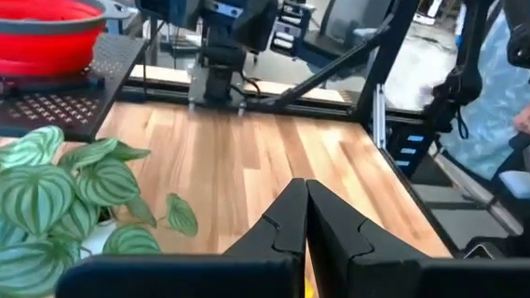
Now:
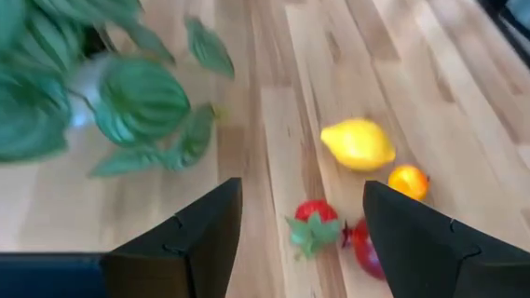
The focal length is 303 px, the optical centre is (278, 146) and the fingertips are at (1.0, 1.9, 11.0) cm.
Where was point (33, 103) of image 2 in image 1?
[58, 258]
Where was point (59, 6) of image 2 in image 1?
[91, 198]
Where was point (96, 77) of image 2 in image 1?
[101, 239]
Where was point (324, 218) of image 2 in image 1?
out of view
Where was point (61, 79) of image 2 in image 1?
[80, 242]
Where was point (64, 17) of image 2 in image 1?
[92, 203]
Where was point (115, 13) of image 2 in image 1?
[122, 198]
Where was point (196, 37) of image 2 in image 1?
[172, 209]
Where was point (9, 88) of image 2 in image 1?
[46, 249]
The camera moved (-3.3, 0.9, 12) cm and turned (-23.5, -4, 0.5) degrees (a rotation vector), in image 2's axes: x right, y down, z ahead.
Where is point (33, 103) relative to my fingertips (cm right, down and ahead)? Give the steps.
Match in image 1: (58, 258)
Lens distortion: small
With the camera's turn undone = (58, 258) rotated by (23.5, 4, -0.5) degrees = (101, 129)
Parallax in x = 101 − 33 = 68 px
Pixels from centre = 101 − 278 = -177 px
Depth = (focal length × move right − pixels from centre × move ahead) / parallax = (303 × (-3.3) − (-177) × 12) / 68 = (-999.9 − (-2124)) / 68 = 1124.1 / 68 = 16.5 cm
Right of the camera ≈ -13.6 cm
Down from the camera ≈ -2.3 cm
From the fingertips = (right, down, depth) − fingertips = (-13.6, -2.3, 16.5) − (1.0, 1.9, 11.0) = (-14.6, -4.2, 5.5) cm
Between the fingers? no
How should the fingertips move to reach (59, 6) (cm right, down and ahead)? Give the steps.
Match in image 1: (91, 198)
Lens distortion: small
With the camera's turn undone = (91, 198) rotated by (23.5, 4, -0.5) degrees = (117, 74)
Parallax in y = 74 − 6 = 68 px
Pixels from centre = 74 − 146 = -72 px
Depth = (focal length × move down − pixels from centre × move ahead) / parallax = (303 × 0.9 − (-72) × 12) / 68 = (272.7 − (-864)) / 68 = 1136.7 / 68 = 16.7 cm
Right of the camera ≈ -12.3 cm
Down from the camera ≈ -7.9 cm
From the fingertips = (right, down, depth) − fingertips = (-12.3, -7.9, 16.7) − (1.0, 1.9, 11.0) = (-13.3, -9.8, 5.7) cm
Between the fingers? no
